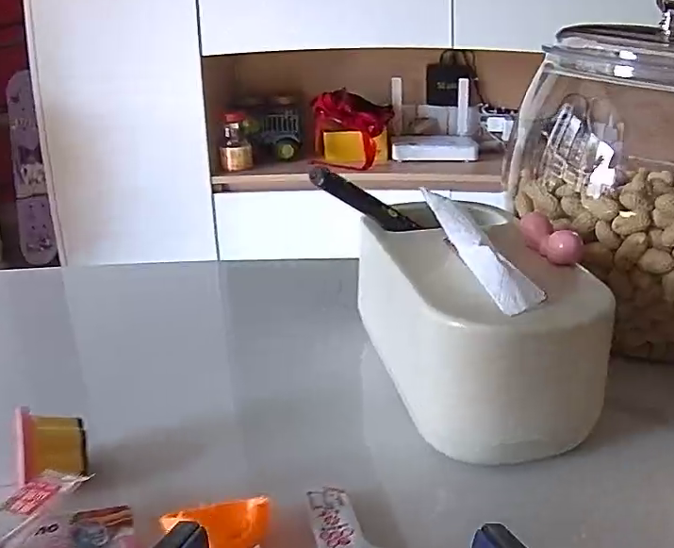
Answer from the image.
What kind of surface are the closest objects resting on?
They are resting on a smooth, glossy grey tabletop.
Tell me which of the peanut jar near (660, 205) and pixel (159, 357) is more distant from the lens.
Measured from the camera, the farther of the peanut jar near (660, 205) and pixel (159, 357) is pixel (159, 357).
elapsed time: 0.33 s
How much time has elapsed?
The elapsed time is 0.33 s.
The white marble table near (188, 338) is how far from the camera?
Measured from the camera, the white marble table near (188, 338) is 23 in away.
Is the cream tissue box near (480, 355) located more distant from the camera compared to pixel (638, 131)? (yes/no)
No.
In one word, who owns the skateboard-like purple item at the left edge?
Unknown
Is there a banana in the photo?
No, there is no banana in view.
